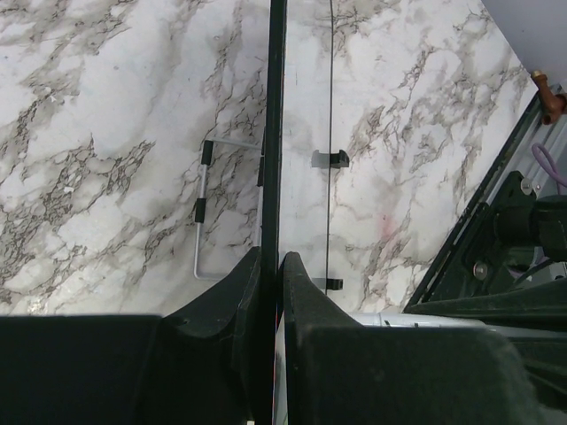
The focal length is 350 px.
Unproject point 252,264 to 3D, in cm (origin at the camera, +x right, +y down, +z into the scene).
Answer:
(-1.2, 1.7, 12.3)

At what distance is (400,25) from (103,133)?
42.8 cm

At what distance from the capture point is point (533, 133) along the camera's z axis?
2.001ft

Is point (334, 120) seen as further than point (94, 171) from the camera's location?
Yes

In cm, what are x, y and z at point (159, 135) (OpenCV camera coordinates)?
(-13.2, -8.5, 35.9)

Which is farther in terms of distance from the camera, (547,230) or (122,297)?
(547,230)

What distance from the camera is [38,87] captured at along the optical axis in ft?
1.045

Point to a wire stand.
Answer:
(200, 211)

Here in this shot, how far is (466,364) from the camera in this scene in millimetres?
32

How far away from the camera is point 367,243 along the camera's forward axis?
0.457 m

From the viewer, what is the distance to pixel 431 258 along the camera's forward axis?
0.502 meters

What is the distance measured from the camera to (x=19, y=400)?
3.0cm

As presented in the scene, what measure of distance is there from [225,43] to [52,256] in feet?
0.938

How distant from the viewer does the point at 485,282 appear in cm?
53.5

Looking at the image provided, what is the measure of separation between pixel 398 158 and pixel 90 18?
15.62 inches

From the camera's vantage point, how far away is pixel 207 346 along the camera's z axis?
0.055 m

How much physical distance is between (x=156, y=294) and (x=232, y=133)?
0.192 m

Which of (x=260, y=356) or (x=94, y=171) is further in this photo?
(x=94, y=171)
